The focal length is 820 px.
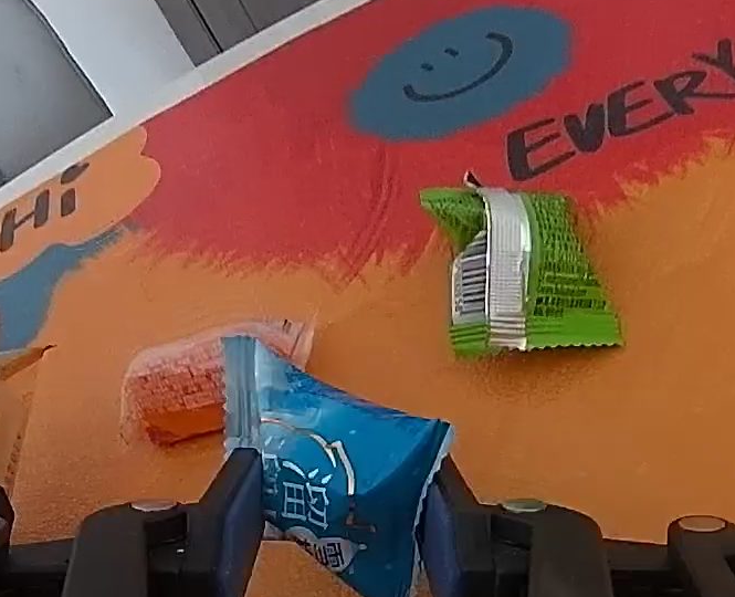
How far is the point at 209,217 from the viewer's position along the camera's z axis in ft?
1.061

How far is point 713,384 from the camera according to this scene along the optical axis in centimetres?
18.4

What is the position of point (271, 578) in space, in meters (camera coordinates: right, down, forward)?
(-0.024, 0.070, 0.197)

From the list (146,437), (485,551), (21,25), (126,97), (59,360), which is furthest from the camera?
(126,97)

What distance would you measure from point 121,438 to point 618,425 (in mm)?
154

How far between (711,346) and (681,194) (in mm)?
57

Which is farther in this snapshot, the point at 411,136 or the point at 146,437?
the point at 411,136

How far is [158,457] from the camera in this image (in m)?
0.242

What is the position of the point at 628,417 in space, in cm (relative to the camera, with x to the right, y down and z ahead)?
(6.2, 2.8, 18.9)

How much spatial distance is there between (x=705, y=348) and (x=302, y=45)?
0.277 meters

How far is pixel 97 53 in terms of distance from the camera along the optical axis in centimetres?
178.9

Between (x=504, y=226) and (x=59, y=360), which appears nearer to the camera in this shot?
(x=504, y=226)

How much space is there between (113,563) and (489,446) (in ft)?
0.428

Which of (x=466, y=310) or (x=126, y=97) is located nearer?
(x=466, y=310)

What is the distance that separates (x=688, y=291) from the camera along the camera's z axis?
8.10 inches

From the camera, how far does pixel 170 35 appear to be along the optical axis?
5.950 ft

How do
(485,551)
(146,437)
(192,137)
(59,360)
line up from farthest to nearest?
1. (192,137)
2. (59,360)
3. (146,437)
4. (485,551)

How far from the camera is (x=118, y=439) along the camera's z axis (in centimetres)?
25.4

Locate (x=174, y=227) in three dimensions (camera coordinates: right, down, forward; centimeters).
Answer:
(-7.9, -2.9, 33.2)

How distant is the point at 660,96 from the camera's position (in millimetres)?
263

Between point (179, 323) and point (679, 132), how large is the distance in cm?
18.0

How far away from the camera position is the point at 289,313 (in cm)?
26.4

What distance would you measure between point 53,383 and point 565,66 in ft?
0.740
